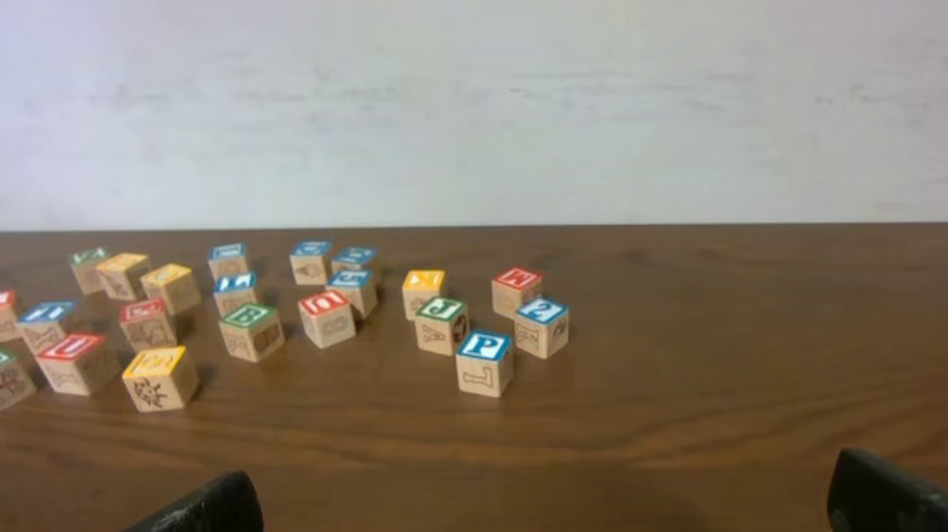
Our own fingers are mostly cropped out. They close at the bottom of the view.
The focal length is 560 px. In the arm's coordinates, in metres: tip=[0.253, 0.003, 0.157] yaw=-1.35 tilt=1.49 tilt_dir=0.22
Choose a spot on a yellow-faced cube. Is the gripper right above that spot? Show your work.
Yellow-faced cube: pixel (159, 377)
Where the gripper would land: below the image
Gap right in the image ≈ -0.239 m
Gap up in the image ≈ 0.220 m
Image right, in the arm's axes = (cos(yaw), sin(yaw)) = (cos(-1.35), sin(-1.35)) = (0.219, -0.976)
Image up, in the arm's axes = (-sin(yaw), cos(yaw)) = (0.976, 0.219)
Move = gap right × image right + gap up × image up = -0.239 × (0.219, -0.976) + 0.220 × (0.976, 0.219) = (0.162, 0.281) m
Goal = tip + move = (0.253, 0.003) + (0.162, 0.281) = (0.415, 0.284) m
Length of the move = √(0.162² + 0.281²) = 0.324 m
Lined up (within 0.02 m)? 0.324 ≥ 0.02, so no
